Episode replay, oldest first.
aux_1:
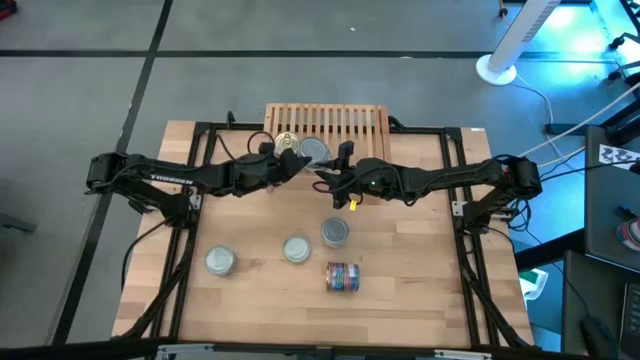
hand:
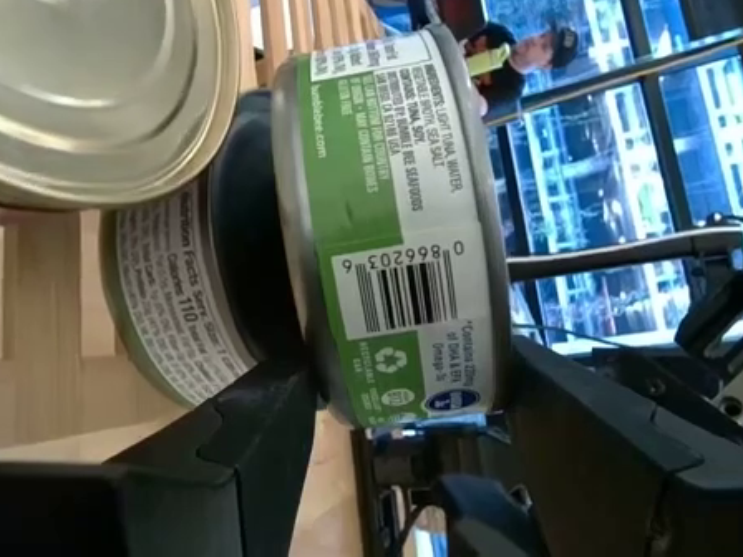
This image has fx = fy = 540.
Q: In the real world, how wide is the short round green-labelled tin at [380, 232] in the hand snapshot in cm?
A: 3.5 centimeters
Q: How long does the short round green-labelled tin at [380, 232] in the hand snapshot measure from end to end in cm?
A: 7.0 centimeters
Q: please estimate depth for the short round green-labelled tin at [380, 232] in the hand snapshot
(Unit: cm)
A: 8.7 centimeters
